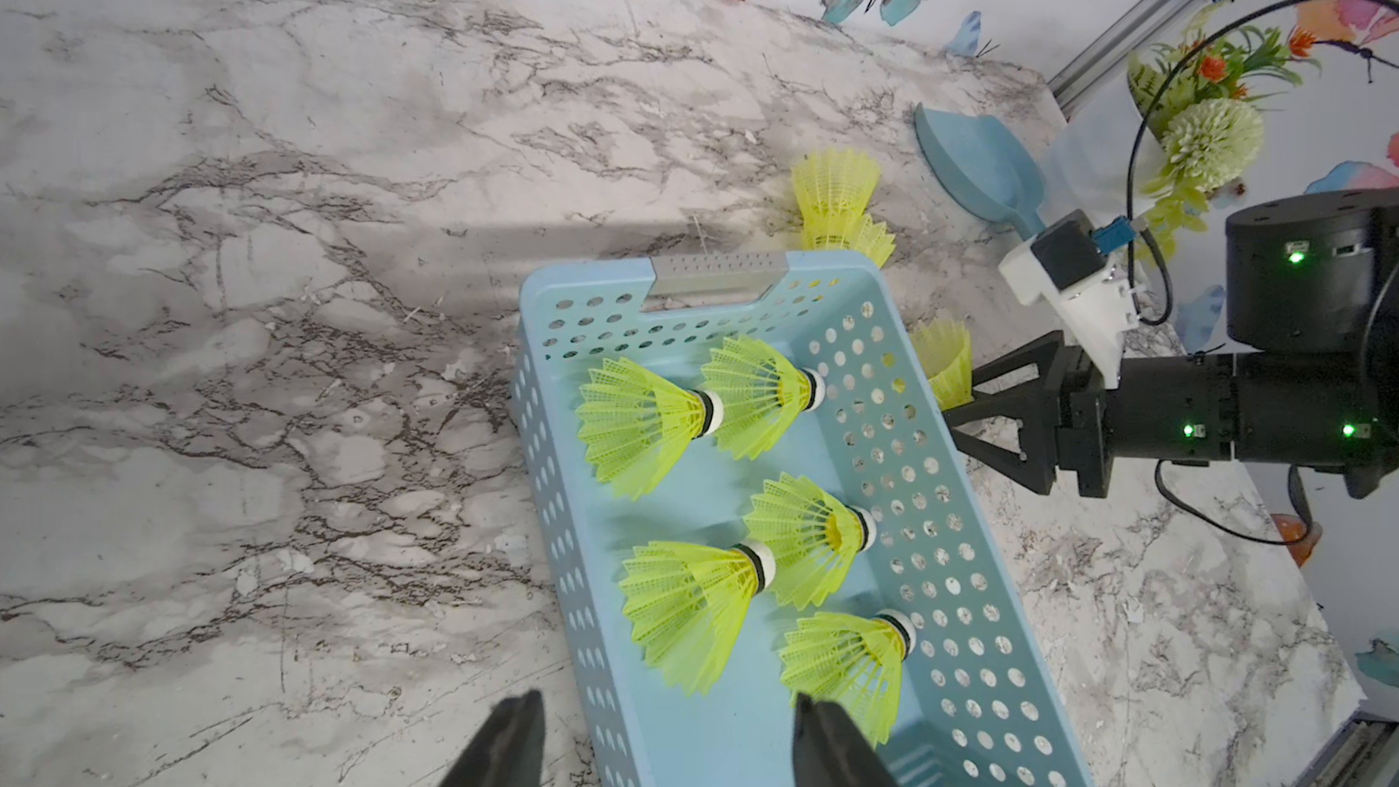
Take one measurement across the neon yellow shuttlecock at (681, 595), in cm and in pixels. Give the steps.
Real span ≈ 6.0 cm
Edges: (624, 564), (740, 628)
Span in pixels = √((740 - 624)² + (628 - 564)²) = 132 px
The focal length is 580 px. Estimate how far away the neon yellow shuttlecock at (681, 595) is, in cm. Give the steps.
Depth = focal length · real span / span in pixels = 580 · 6.0 / 132 = 26.4 cm
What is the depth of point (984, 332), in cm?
49.8
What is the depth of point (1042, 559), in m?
0.428
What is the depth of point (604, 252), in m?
0.363
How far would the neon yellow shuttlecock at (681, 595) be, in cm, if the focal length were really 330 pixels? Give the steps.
Depth = focal length · real span / span in pixels = 330 · 6.0 / 132 = 15.0 cm
